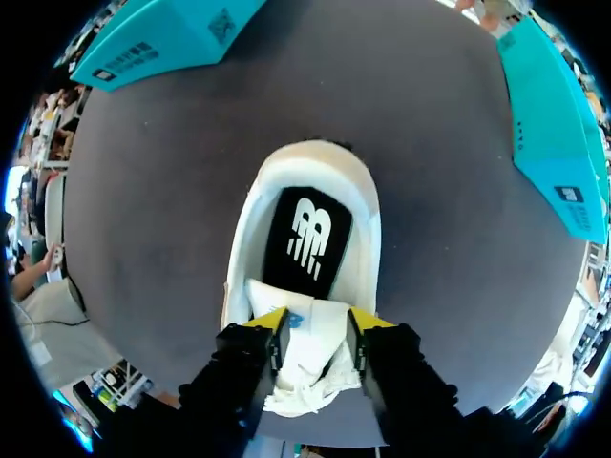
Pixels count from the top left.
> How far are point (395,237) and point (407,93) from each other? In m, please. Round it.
About 0.16 metres.
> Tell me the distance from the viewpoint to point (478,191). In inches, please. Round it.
About 7 inches.
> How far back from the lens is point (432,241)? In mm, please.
About 190 millimetres.
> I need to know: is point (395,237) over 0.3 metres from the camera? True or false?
False.
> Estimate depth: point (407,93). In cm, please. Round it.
About 16 centimetres.
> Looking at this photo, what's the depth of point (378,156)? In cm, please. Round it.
About 18 centimetres.
